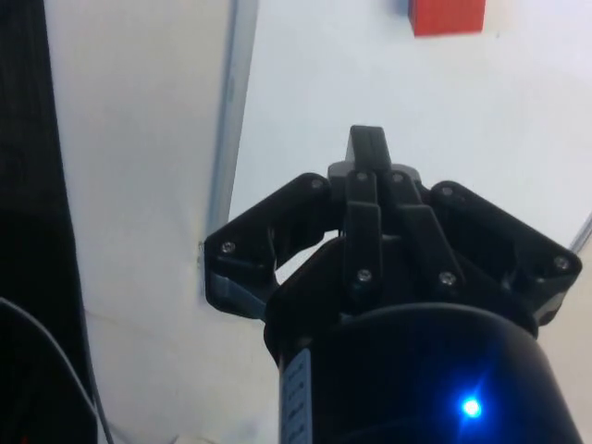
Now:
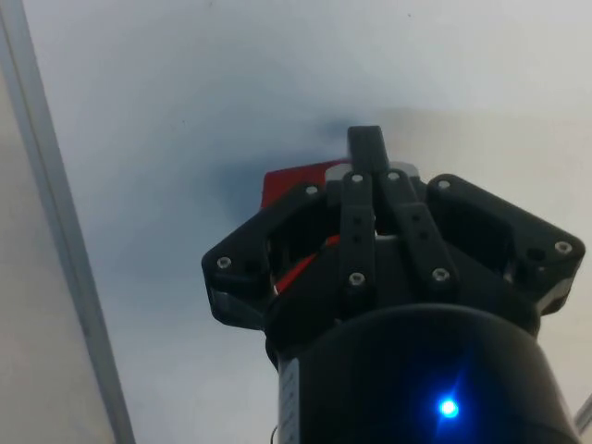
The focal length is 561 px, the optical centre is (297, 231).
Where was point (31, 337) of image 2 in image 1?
[177, 107]
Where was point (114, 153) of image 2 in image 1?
out of view
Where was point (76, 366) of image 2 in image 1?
[201, 144]
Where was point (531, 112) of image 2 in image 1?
out of view
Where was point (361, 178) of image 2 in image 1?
moved
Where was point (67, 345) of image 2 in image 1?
[203, 119]
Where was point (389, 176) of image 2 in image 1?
moved
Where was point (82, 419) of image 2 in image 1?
[186, 205]
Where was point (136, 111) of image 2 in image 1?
out of view
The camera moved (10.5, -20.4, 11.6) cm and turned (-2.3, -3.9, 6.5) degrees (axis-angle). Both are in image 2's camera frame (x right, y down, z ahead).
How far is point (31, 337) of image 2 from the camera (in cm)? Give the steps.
Match in image 1: (177, 107)
Lens distortion: small
With the camera's turn undone = (177, 107) rotated by (2.3, 3.9, -6.5) degrees = (201, 97)
Parallax in y = 97 - 337 = -240 px
Pixels from centre = 97 - 231 = -134 px
Depth = (focal length * move down - pixels from centre * move ahead) / parallax = (561 * (-20.4) - (-134) * 11.6) / (-240) = (-11444.4 - (-1554.4)) / (-240) = -9890 / (-240) = 41.2 cm
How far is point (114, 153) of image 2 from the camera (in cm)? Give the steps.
Match in image 1: out of view, so can't triangulate
Depth: about 30.0 cm
